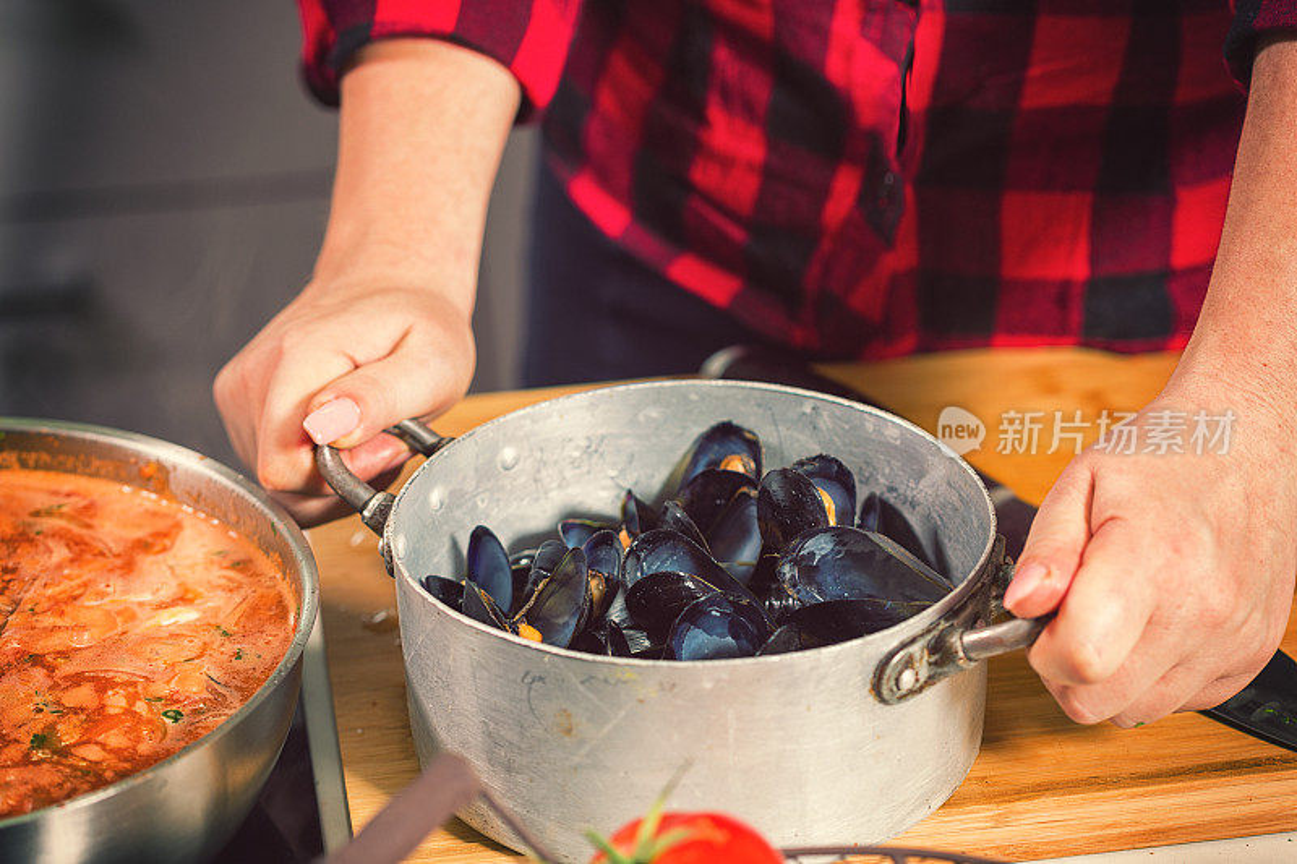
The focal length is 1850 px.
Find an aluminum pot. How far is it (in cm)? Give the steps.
Pixel: (702, 712)
Edge pixels: (391, 571), (984, 683)
Size in the image = sqrt((984 - 391)**2 + (683 - 571)**2) = 603 px
Actual size ~ 21.8 cm
Distance from the camera = focal length * actual size / size in the image = 1850 * 21.8 / 603 = 66.9 cm
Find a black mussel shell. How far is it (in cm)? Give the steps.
Pixel: (853, 569)
Edge pixels: (780, 560), (949, 584)
Size in the image = sqrt((949 - 780)**2 + (584 - 560)**2) = 171 px
Actual size ~ 6.4 cm
Distance from the camera = focal length * actual size / size in the image = 1850 * 6.4 / 171 = 69.2 cm
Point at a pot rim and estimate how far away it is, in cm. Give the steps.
Pixel: (634, 662)
Edge pixels: (391, 516), (989, 550)
Size in the image = sqrt((989 - 391)**2 + (550 - 516)**2) = 599 px
Actual size ~ 20.7 cm
Distance from the camera = focal length * actual size / size in the image = 1850 * 20.7 / 599 = 63.9 cm
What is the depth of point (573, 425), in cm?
81.9
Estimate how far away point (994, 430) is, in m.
0.994
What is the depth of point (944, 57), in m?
0.932
